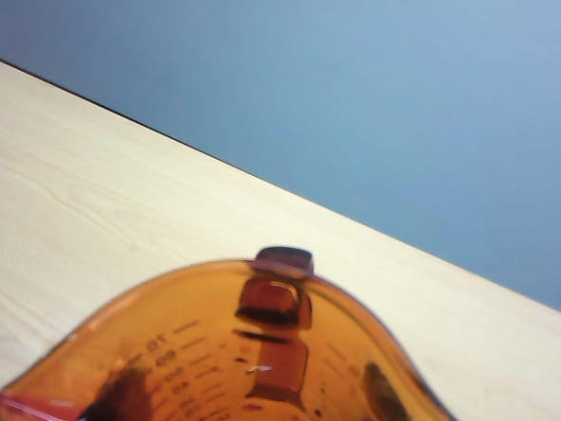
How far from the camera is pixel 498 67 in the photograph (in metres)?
0.45

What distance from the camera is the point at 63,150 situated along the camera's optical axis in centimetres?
56.6

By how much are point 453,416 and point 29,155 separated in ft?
1.80

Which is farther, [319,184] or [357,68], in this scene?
[319,184]

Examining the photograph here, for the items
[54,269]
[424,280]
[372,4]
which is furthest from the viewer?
[424,280]

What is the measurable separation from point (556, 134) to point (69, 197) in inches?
21.27

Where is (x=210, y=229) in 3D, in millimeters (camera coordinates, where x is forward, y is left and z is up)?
(510, 83, -22)

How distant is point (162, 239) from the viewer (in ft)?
1.56

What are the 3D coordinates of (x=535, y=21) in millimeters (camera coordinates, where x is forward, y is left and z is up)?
(413, -248, 184)

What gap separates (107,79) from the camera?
66.4 centimetres

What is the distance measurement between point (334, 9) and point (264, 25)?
0.09m

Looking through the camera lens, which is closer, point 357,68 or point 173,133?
point 357,68

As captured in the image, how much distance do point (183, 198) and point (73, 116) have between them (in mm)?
238

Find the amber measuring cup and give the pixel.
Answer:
(270, 363)

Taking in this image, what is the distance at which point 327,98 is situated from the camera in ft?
1.77

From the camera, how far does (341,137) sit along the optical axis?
55.6cm

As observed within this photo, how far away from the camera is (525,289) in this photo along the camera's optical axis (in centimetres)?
55.6

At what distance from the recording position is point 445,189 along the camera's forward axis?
1.750 feet
